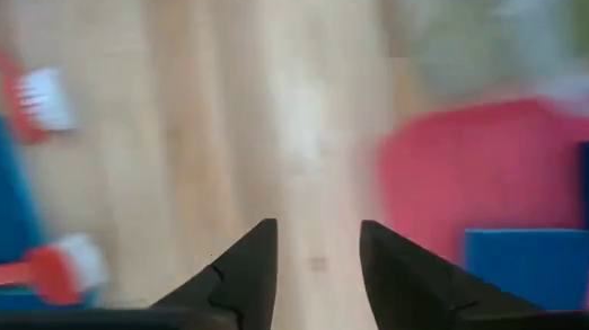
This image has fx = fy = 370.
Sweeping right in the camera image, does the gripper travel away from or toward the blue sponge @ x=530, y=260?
toward

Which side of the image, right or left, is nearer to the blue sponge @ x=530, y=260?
right

